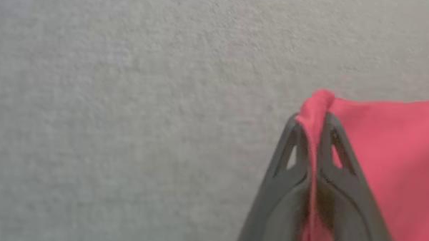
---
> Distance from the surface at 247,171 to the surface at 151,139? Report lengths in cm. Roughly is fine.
I'd say 4 cm.
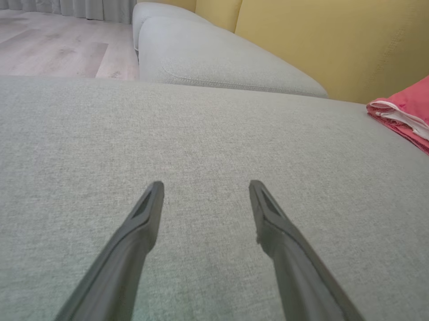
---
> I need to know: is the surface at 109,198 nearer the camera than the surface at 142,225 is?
nope
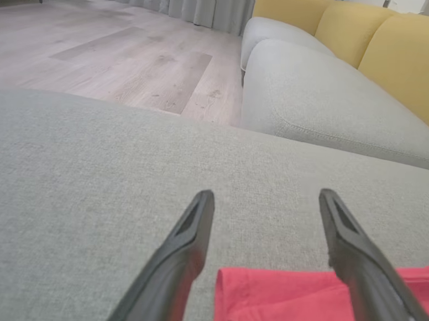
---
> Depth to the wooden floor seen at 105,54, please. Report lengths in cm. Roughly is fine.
177 cm from the camera.
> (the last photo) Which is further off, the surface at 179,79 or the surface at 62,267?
The surface at 179,79 is the farther one.
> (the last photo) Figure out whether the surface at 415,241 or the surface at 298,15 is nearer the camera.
The surface at 415,241 is in front.
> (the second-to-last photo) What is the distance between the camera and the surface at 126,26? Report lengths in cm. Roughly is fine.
It's roughly 286 cm from the lens.
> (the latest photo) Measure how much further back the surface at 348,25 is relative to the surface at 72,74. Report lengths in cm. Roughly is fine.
Roughly 35 cm.
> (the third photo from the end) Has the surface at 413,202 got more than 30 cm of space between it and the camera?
nope
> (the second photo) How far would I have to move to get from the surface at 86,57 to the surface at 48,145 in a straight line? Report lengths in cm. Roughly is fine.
Looks like 178 cm.
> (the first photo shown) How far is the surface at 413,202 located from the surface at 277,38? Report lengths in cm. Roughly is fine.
About 13 cm apart.
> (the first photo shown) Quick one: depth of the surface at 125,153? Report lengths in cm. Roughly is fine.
Somewhere near 16 cm.
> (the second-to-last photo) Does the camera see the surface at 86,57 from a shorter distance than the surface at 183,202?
nope
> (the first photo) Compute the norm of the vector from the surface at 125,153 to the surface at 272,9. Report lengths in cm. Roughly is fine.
Straight line: 14 cm.
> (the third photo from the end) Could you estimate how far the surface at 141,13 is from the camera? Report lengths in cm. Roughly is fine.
About 20 cm from the camera.
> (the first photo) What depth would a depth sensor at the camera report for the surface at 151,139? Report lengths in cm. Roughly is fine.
It's 16 cm away.
